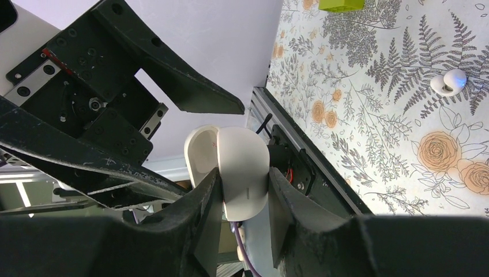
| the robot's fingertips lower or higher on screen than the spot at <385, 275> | higher |
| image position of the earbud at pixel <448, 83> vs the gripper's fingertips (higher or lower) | higher |
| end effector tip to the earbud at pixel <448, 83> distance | 20.7 centimeters |
